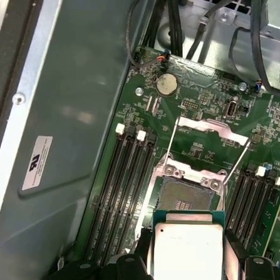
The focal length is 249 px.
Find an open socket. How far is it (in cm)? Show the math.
Location: (185, 196)
Endpoints: (159, 192), (212, 203)
Apparent size = √((212 - 159)² + (203 - 192)²) = 54 px
Physical size ≈ 5.3 cm
Distance from the camera = focal length · physical size / apparent size = 249 · 5.3 / 54 = 24.4 cm
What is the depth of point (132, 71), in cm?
24.5
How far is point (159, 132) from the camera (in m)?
0.25
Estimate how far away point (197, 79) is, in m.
0.24
